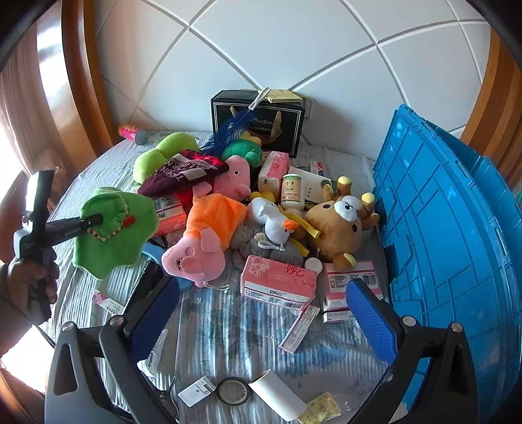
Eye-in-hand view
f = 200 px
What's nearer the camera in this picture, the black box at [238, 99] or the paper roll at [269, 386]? paper roll
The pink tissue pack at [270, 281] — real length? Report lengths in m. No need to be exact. 0.12
